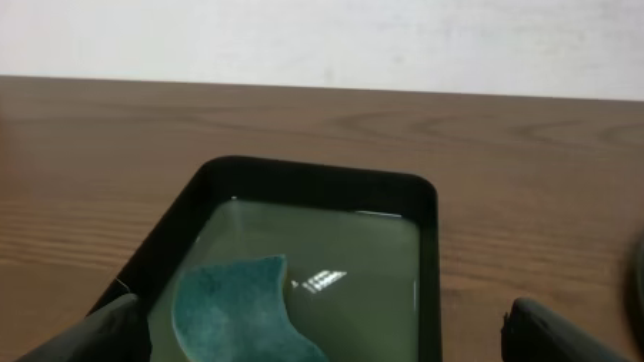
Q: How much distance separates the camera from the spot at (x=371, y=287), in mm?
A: 319 mm
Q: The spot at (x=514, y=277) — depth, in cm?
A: 33.0 cm
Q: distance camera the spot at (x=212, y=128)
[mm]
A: 517 mm
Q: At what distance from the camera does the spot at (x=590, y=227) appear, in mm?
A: 375 mm
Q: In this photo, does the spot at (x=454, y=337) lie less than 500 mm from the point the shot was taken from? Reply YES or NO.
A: YES
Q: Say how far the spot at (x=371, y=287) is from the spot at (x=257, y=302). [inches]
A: 3.2 in
